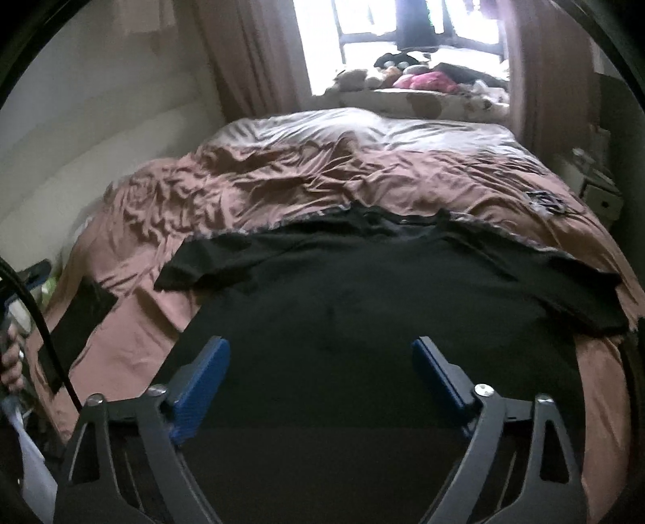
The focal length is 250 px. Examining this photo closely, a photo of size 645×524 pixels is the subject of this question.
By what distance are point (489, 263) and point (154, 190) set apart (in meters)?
0.98

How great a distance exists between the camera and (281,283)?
42.3cm

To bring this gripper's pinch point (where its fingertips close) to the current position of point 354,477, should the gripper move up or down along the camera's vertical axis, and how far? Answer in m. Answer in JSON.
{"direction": "down", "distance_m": 0.150}

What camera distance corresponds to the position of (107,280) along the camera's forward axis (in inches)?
20.47

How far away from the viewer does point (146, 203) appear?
68.4cm

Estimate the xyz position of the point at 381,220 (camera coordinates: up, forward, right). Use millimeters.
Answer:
(110, 514, 131)

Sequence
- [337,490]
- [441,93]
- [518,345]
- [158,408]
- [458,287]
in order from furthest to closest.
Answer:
1. [441,93]
2. [458,287]
3. [518,345]
4. [337,490]
5. [158,408]

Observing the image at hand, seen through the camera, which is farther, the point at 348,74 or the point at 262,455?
the point at 348,74

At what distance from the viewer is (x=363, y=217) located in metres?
0.53

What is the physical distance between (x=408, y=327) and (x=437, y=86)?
1.40m

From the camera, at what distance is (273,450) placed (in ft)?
0.69

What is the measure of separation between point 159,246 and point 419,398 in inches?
28.25

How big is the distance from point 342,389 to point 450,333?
156 mm

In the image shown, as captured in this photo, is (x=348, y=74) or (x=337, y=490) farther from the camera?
(x=348, y=74)

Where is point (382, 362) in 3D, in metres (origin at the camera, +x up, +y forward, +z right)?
(-0.104, 0.280, 0.074)

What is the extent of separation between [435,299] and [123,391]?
49.5 cm

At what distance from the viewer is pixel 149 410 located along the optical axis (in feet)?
0.19

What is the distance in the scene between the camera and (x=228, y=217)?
2.155 ft

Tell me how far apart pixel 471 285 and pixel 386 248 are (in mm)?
171

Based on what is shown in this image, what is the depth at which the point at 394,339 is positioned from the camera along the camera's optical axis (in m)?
0.30

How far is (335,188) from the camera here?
0.62 meters

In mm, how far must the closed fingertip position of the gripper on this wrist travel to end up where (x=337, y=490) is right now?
165

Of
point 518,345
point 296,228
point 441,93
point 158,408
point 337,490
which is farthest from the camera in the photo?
point 441,93

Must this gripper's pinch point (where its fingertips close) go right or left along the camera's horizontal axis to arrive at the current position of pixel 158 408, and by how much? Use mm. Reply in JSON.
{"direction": "left", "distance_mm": 51}

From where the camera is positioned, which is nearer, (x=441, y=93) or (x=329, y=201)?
(x=329, y=201)

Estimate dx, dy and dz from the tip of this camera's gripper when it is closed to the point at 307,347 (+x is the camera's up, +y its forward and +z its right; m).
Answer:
(-0.057, 0.185, -0.015)

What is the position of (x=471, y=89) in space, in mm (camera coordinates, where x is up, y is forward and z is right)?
(1059, 976, 878)
